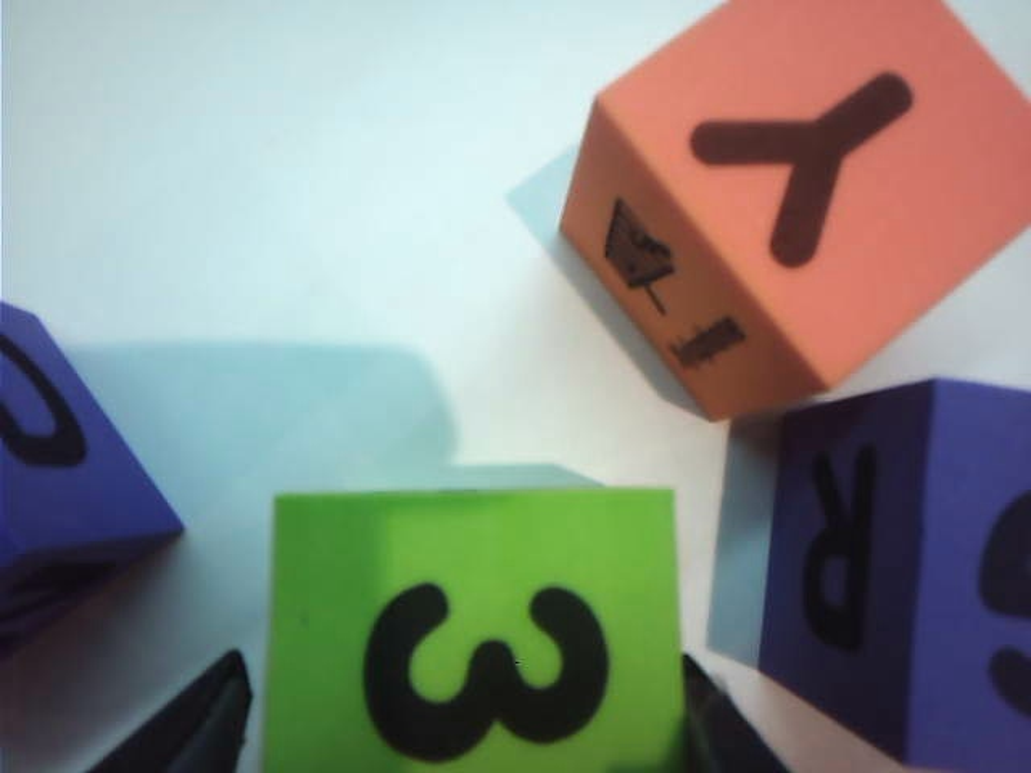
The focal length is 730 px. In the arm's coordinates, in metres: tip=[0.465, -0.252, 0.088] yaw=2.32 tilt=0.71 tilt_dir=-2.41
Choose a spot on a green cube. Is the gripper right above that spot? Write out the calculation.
Green cube: at (492, 632)
Spot straight below the gripper: (457, 681)
Offset right in the image ≈ 0.004 m
Offset up in the image ≈ 0.007 m
Image right, in the arm's axes = (cos(yaw), sin(yaw)) = (cos(2.32), sin(2.32)) = (-0.681, 0.732)
Image up, in the arm's axes = (-sin(yaw), cos(yaw)) = (-0.732, -0.681)
Move = offset right × image right + offset up × image up = 0.004 × (-0.681, 0.732) + 0.007 × (-0.732, -0.681) = (-0.008, -0.002) m
Goal = tip + move = (0.465, -0.252) + (-0.008, -0.002) = (0.457, -0.254) m
Distance to move = √((-0.008)² + (-0.002)²) = 0.008 m
Lined up (within 0.02 m)? 0.008 < 0.02, so yes
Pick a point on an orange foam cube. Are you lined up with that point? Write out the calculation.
Orange foam cube: at (807, 168)
Spot straight below the gripper: (457, 681)
Offset right in the image ≈ 0.044 m
Offset up in the image ≈ 0.068 m
Image right, in the arm's axes = (cos(yaw), sin(yaw)) = (cos(2.32), sin(2.32)) = (-0.681, 0.732)
Image up, in the arm's axes = (-sin(yaw), cos(yaw)) = (-0.732, -0.681)
Move = offset right × image right + offset up × image up = 0.044 × (-0.681, 0.732) + 0.068 × (-0.732, -0.681) = (-0.080, -0.014) m
Goal = tip + move = (0.465, -0.252) + (-0.080, -0.014) = (0.385, -0.266) m
Distance to move = √((-0.080)² + (-0.014)²) = 0.081 m
Lined up (within 0.02 m)? 0.081 ≥ 0.02, so no
